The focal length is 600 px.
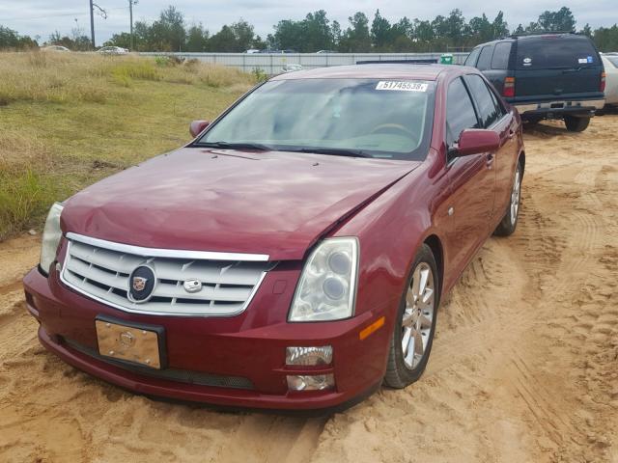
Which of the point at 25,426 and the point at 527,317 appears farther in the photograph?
the point at 527,317

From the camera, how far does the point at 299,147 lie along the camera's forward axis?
3.52m

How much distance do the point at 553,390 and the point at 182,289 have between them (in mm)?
1925

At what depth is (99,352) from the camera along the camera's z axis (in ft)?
8.09

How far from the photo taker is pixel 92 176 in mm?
6582

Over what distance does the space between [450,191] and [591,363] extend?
1186 millimetres

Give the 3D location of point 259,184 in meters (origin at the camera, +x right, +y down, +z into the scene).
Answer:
(-0.24, -0.22, 2.85)

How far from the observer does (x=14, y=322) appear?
11.9 feet

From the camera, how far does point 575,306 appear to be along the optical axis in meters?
3.95

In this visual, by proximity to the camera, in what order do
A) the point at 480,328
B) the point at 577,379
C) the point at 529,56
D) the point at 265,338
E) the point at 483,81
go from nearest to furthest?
the point at 265,338 → the point at 577,379 → the point at 480,328 → the point at 483,81 → the point at 529,56

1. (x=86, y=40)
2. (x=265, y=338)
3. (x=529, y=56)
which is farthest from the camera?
(x=86, y=40)

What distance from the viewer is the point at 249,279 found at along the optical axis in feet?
7.41

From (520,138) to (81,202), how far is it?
4229 mm

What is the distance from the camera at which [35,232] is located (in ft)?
17.0

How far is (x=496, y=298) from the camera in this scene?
4133 mm

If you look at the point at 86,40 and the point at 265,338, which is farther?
the point at 86,40

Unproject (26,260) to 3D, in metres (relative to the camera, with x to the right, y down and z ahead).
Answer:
(-2.18, 0.23, 4.64)

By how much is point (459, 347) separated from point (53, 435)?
2121 millimetres

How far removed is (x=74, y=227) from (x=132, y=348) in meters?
0.67

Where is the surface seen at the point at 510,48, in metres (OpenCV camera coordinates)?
(3.78, -3.44, 11.29)

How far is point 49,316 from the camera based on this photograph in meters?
2.66

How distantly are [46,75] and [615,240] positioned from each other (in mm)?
12588

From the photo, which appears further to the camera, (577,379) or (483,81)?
(483,81)
